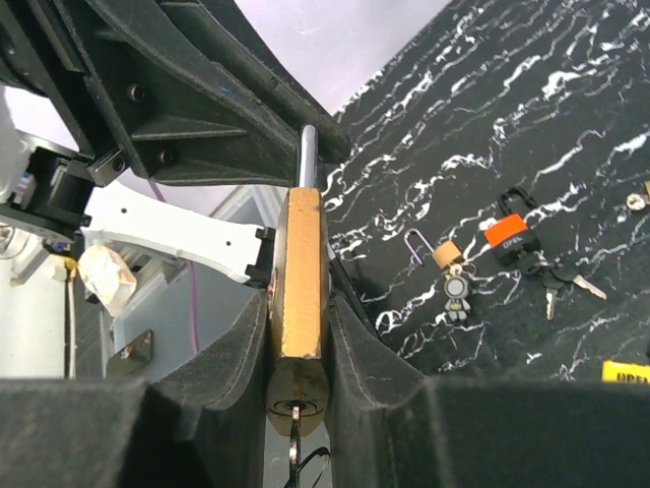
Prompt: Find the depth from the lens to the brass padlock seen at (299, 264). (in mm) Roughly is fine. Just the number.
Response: 107

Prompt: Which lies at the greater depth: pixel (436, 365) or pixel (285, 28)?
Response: pixel (285, 28)

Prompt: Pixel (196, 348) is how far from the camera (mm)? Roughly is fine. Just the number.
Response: 747

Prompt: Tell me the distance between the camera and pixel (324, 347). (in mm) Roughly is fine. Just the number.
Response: 99

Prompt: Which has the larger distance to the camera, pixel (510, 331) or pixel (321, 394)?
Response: pixel (510, 331)

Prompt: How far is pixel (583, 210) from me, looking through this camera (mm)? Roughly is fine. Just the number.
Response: 471

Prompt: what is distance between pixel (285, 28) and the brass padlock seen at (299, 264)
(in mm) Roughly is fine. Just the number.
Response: 666

